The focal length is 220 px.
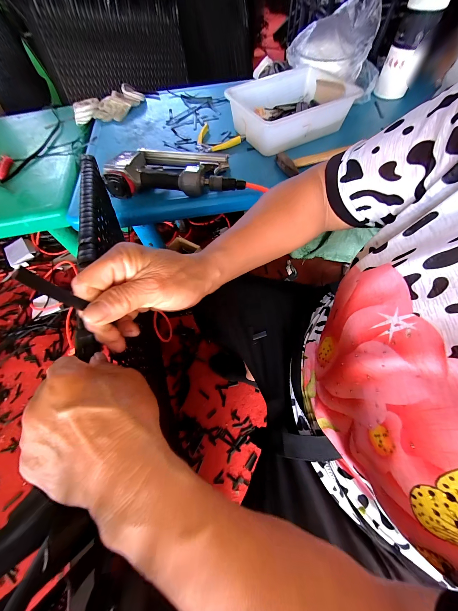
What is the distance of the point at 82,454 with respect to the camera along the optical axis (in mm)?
125

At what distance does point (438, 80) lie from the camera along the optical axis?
64.2 cm

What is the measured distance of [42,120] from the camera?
0.751 m

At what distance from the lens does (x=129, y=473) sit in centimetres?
12.2

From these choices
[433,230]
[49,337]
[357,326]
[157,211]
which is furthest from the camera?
[49,337]

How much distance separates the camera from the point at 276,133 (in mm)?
487

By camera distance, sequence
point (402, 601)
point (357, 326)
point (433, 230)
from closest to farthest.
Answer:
1. point (402, 601)
2. point (433, 230)
3. point (357, 326)

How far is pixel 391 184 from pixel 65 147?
2.785 feet

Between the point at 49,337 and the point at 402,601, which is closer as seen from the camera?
the point at 402,601

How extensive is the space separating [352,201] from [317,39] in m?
0.696

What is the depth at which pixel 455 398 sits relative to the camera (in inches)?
5.48

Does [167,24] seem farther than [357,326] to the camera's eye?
Yes

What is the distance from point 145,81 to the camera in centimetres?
119.5

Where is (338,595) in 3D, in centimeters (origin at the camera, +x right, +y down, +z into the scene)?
(6.4, 16.8, 12.9)

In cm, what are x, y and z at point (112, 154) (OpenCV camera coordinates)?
(-31.6, -40.9, 59.1)

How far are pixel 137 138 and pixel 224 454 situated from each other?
957 millimetres

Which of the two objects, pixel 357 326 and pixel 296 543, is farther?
pixel 357 326

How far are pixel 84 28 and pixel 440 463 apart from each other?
1765 mm

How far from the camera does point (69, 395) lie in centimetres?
13.1

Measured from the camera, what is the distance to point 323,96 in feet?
1.978

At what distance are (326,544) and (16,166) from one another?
3.188 feet

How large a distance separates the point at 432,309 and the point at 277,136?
1.667 feet

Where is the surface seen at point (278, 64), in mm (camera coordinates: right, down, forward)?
(154, -757, 690)
